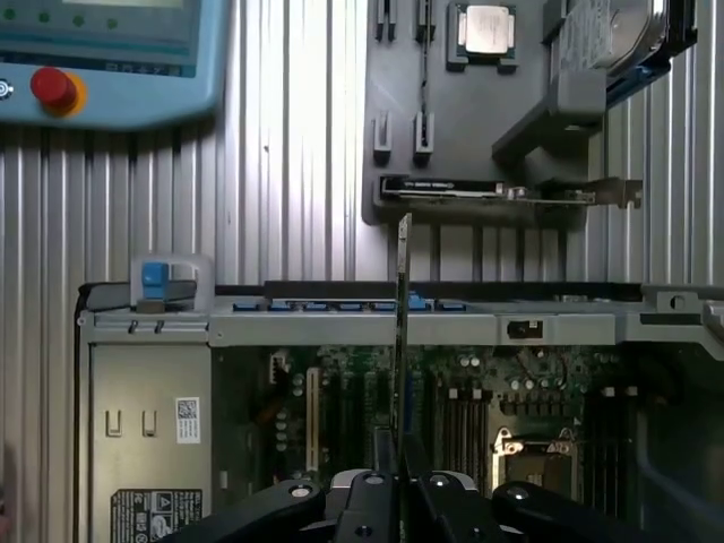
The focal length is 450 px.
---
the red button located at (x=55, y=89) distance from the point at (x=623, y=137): 49.6 centimeters
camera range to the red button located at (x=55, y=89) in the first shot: 34.8 centimeters
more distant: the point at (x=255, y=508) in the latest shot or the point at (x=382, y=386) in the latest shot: The point at (x=382, y=386) in the latest shot
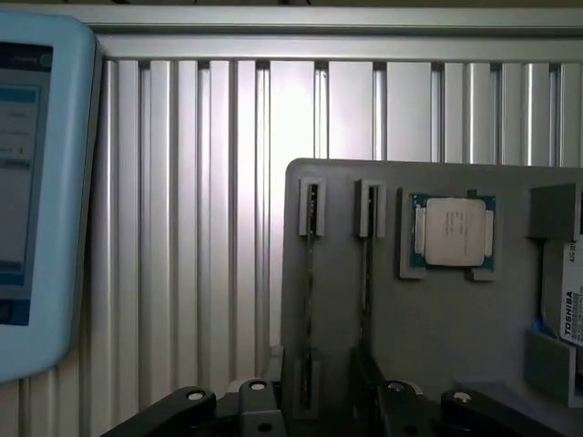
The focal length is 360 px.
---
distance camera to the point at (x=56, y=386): 24.2 centimeters
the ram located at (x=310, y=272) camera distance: 22.7 centimeters
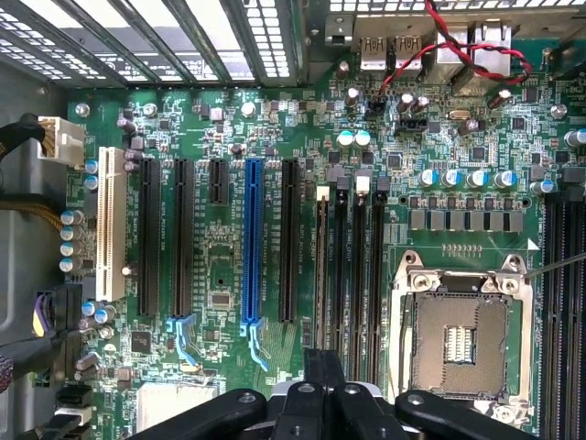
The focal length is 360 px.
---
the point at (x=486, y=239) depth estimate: 19.9 centimeters
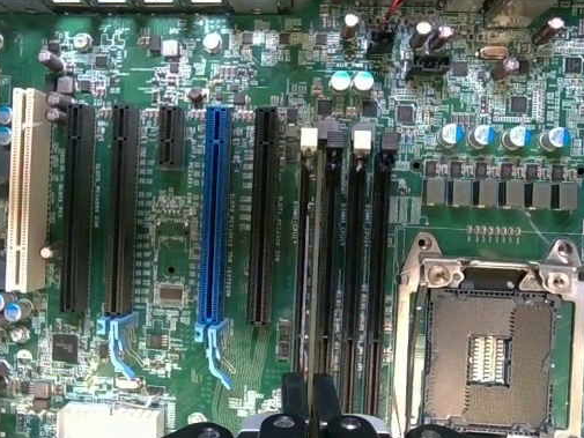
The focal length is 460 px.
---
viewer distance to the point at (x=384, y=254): 19.1 centimeters
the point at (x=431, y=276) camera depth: 18.9 centimeters
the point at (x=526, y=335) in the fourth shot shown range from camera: 19.1 centimeters
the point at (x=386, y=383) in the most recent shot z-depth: 19.3 centimeters
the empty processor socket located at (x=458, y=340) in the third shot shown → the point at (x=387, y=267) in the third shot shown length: 5.6 centimeters
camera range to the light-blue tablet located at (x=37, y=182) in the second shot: 20.8 centimeters
